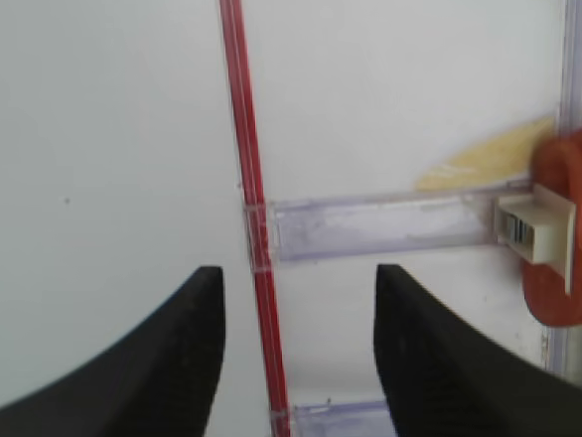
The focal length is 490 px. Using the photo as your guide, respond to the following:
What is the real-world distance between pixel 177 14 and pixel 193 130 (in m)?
0.056

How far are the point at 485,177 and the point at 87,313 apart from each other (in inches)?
9.20

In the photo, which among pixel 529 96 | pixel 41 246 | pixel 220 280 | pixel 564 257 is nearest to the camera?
pixel 220 280

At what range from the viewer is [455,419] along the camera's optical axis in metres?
0.069

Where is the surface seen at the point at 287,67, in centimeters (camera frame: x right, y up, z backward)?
(-0.2, 7.5, -23.7)

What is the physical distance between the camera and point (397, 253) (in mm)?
272

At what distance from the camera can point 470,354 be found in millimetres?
78

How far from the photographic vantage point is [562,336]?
0.950ft

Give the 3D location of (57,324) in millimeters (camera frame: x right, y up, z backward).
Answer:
(-135, -61, -289)

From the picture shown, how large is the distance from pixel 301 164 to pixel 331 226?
39 mm

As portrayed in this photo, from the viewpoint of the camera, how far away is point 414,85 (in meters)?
0.240

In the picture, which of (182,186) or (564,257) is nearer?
(564,257)

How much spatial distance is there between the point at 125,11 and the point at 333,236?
0.154 meters

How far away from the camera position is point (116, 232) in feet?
0.882

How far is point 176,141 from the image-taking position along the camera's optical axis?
25.1cm

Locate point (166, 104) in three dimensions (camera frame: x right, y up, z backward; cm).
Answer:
(-6.3, 5.7, -24.4)

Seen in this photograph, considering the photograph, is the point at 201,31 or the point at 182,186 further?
the point at 182,186

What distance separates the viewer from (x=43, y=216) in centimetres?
26.6

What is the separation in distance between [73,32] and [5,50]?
0.035 m

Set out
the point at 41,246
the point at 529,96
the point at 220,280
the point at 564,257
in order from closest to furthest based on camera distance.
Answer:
the point at 220,280 → the point at 564,257 → the point at 529,96 → the point at 41,246

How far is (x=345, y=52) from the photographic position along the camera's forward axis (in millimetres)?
235

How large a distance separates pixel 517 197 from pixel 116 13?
220mm
